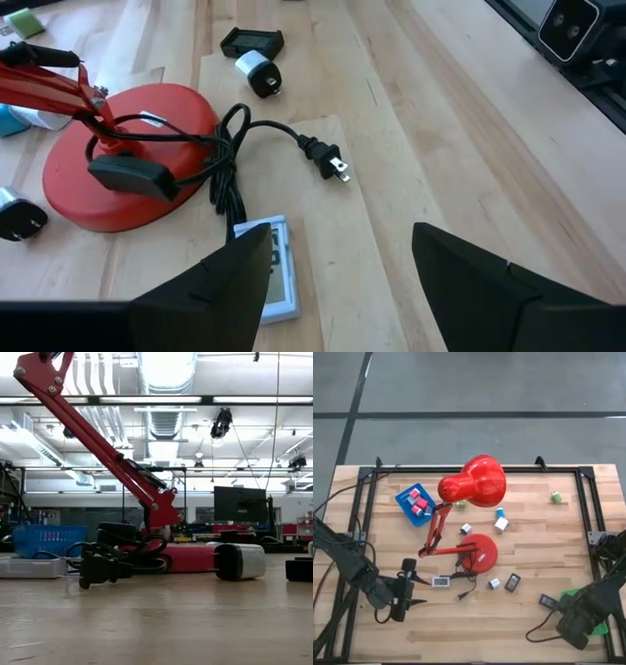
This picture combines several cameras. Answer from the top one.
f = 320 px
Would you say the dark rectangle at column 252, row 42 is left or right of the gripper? left
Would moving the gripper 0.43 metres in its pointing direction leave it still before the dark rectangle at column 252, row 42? nope
